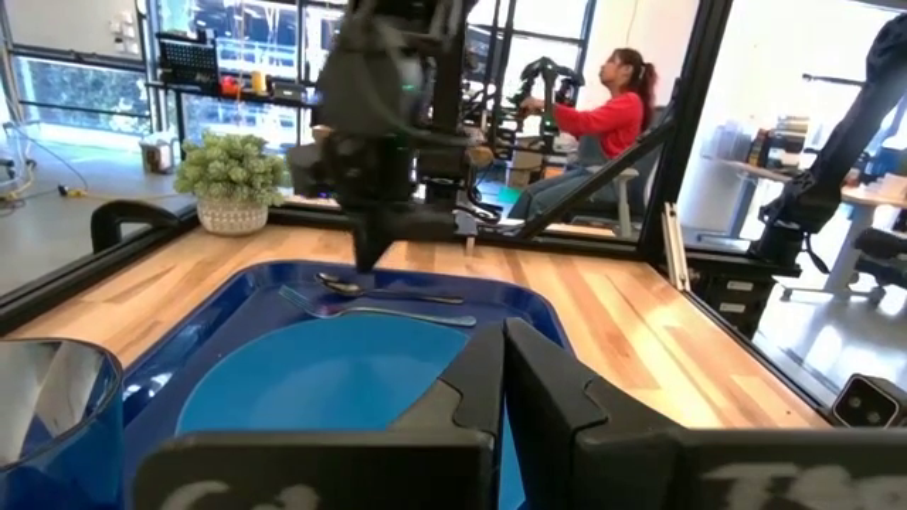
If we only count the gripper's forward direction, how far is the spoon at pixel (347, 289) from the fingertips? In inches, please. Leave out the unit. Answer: 14.9
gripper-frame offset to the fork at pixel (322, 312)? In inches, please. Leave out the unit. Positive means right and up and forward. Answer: (-6.0, -6.3, 13.1)
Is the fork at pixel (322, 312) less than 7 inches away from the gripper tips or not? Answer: no
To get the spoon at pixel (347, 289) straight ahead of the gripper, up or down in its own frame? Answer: down
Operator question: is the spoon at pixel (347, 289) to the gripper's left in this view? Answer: yes
